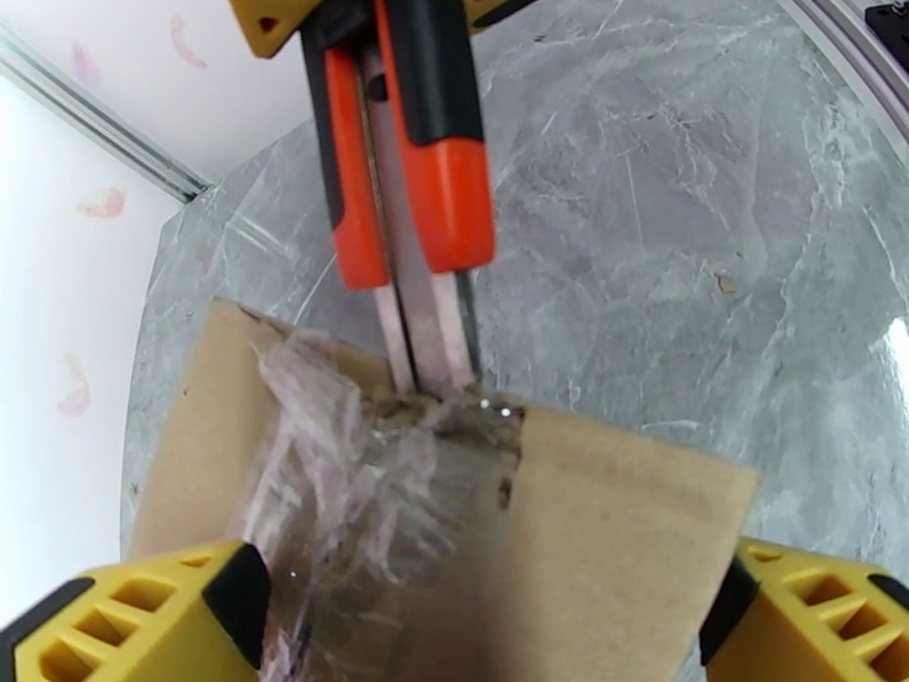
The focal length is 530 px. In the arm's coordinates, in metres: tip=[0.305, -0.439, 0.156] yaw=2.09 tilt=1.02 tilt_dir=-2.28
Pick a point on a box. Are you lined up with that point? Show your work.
Box: pixel (590, 581)
Spot straight below the gripper: (495, 573)
Offset right in the picture ≈ 0.024 m
Offset up in the picture ≈ -0.001 m
Picture right, in the arm's axes = (cos(yaw), sin(yaw)) = (cos(2.09), sin(2.09)) = (-0.496, 0.868)
Picture up, in the arm's axes = (-sin(yaw), cos(yaw)) = (-0.868, -0.496)
Move = offset right * picture right + offset up * picture up = 0.024 * (-0.496, 0.868) + (-0.001) * (-0.868, -0.496) = (-0.011, 0.021) m
New position = tip + move = (0.305, -0.439) + (-0.011, 0.021) = (0.294, -0.418) m
Length of the move = sqrt((-0.011)^2 + 0.021^2) = 0.024 m
Lined up (within 0.02 m)? 0.024 >= 0.02, so no
